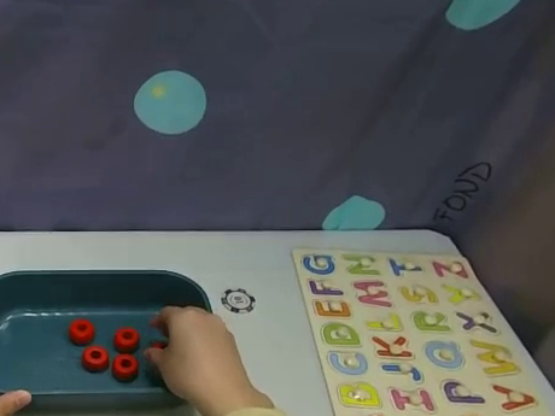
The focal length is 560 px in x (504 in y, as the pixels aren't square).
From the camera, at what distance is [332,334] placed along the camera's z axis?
2.197 feet

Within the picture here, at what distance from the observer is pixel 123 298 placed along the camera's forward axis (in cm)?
63.3

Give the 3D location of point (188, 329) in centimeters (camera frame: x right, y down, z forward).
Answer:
(-7.2, 11.4, 48.1)

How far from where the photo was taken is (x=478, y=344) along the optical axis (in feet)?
2.350

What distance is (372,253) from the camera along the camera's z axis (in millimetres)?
800

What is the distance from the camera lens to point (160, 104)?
24.12 inches

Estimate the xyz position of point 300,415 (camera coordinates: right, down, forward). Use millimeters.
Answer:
(27, 230, 575)

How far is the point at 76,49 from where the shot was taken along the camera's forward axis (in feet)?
1.757

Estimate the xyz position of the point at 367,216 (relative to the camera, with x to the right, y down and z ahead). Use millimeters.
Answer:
(113, 16, 833)

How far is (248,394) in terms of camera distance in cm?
44.1

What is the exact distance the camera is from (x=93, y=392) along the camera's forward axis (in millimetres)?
524

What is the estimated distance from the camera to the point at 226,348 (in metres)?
0.480
